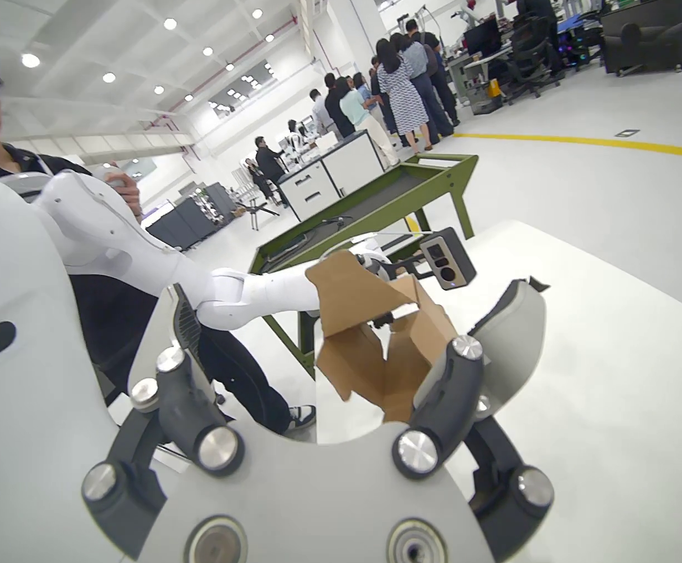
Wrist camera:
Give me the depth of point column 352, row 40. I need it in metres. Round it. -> 4.23
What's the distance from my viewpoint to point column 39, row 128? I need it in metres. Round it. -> 3.24
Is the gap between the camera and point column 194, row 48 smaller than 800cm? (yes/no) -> yes
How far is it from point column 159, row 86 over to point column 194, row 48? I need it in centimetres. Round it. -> 96
